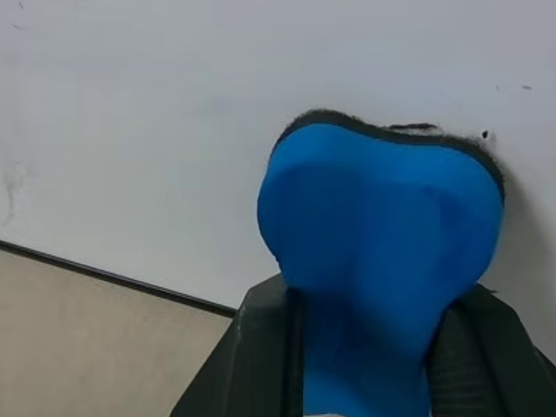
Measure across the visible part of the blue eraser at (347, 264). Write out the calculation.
Real size ≈ 2.9 cm
Endpoints: (263, 238), (457, 299)
Size in pixels = √((457 - 263)² + (299 - 238)²) = 203 px
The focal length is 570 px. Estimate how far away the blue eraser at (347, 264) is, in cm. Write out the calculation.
Distance = focal length · real size / size in pixels = 570 · 2.9 / 203 = 8.1 cm
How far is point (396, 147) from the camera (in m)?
0.08
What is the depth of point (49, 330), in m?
0.14
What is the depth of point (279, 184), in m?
0.08
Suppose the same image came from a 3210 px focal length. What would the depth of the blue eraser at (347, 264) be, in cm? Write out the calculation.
Distance = focal length · real size / size in pixels = 3210 · 2.9 / 203 = 45.9 cm
